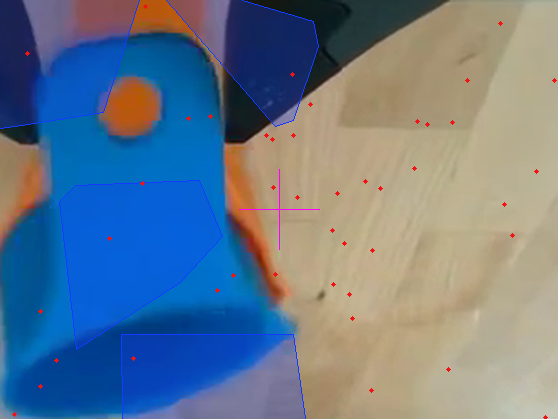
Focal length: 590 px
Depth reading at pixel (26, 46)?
9.0 cm
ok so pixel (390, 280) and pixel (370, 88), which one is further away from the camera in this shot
Pixel (390, 280)
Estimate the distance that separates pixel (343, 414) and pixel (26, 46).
31.5 cm
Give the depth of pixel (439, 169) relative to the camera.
23.5 cm
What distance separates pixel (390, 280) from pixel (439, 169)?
6.5 cm
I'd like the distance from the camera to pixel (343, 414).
35.8 cm
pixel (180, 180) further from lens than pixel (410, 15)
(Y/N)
Y
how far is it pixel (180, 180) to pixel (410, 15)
5.4 cm
